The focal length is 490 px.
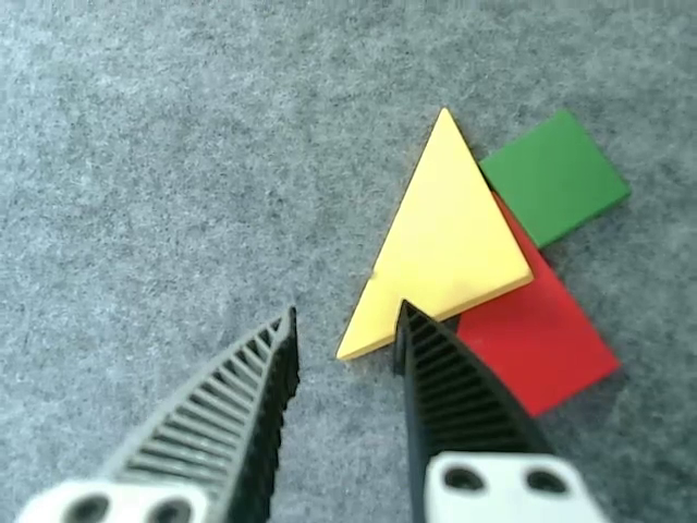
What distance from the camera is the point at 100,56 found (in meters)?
0.217

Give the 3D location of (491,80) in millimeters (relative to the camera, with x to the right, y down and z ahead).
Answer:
(54, -67, 182)

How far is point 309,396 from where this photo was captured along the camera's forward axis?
0.562 ft

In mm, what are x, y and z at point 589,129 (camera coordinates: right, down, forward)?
(85, -47, 172)

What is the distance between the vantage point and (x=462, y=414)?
0.092 m

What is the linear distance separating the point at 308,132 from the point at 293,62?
31 mm

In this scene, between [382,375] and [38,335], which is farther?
[38,335]

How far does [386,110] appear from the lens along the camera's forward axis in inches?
7.37

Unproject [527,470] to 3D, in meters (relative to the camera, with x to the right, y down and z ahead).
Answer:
(0.028, 0.031, 0.075)

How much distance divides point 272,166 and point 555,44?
0.114 metres

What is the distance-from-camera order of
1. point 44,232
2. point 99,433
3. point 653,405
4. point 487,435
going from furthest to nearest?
point 44,232, point 99,433, point 653,405, point 487,435

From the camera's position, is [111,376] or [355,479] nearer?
[355,479]

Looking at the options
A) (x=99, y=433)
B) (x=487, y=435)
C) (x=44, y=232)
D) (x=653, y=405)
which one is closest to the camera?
(x=487, y=435)

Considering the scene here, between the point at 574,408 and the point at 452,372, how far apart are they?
7.6cm

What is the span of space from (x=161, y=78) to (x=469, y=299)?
0.157 metres

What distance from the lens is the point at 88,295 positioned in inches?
7.66

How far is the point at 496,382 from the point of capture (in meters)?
0.099

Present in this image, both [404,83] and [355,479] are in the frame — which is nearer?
[355,479]

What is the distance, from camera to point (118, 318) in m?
0.190

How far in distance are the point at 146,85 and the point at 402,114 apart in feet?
0.362

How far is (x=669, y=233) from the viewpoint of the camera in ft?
0.528

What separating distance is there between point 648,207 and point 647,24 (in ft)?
0.225

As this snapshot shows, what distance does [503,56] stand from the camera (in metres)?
0.183
